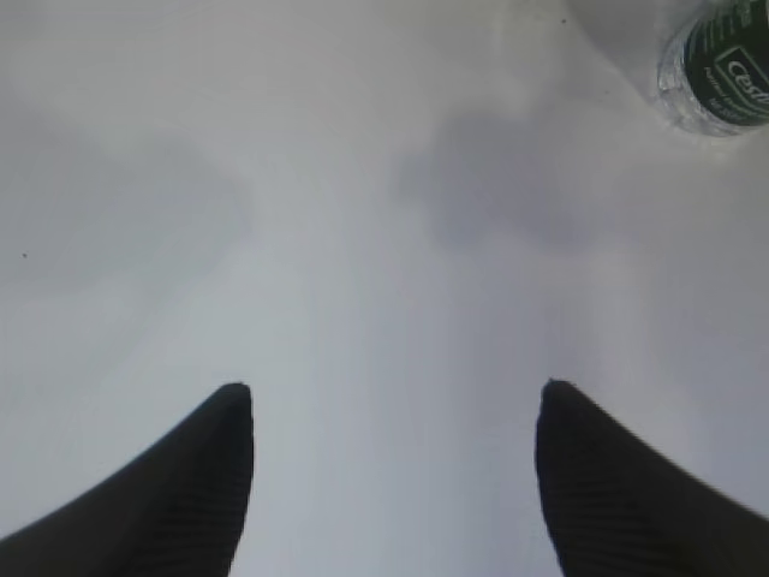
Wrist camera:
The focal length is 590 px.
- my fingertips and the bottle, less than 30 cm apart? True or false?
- True.
